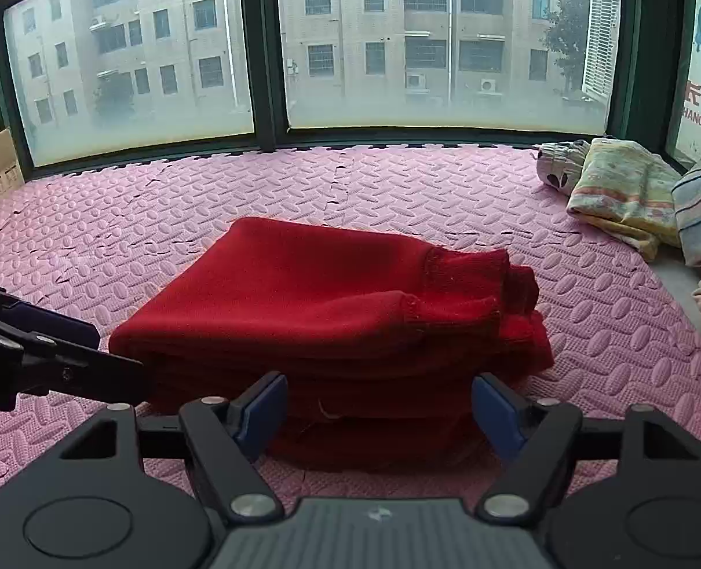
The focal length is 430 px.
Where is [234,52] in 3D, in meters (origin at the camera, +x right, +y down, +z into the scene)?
(-0.193, -0.373, 0.607)

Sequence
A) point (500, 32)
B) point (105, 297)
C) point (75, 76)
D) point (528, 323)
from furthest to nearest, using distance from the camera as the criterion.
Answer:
point (75, 76) → point (500, 32) → point (105, 297) → point (528, 323)

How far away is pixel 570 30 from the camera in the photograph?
1.753 feet

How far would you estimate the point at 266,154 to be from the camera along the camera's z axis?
0.626 meters

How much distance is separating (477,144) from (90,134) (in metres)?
0.719

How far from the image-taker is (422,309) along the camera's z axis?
19.3cm

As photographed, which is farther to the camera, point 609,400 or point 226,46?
point 226,46

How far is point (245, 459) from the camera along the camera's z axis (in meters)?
0.068

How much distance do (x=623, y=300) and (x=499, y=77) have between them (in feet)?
1.503

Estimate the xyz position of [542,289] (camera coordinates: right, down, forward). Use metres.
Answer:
(0.153, 0.004, 0.321)

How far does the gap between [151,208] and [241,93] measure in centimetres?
27.1

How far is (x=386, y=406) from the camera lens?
20.1 centimetres

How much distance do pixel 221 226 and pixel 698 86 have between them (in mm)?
951

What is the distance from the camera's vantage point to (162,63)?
2.037ft

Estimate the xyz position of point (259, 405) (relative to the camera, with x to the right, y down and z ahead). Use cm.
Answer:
(-2.3, 3.1, 10.5)

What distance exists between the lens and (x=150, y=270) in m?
0.386

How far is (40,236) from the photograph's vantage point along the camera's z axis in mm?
481

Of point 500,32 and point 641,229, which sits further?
point 500,32

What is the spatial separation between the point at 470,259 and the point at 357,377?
0.293ft

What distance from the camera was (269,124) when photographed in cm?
63.6

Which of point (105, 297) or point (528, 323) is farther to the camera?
point (105, 297)

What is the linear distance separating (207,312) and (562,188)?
16.35 inches

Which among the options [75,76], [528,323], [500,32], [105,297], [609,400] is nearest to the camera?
[528,323]
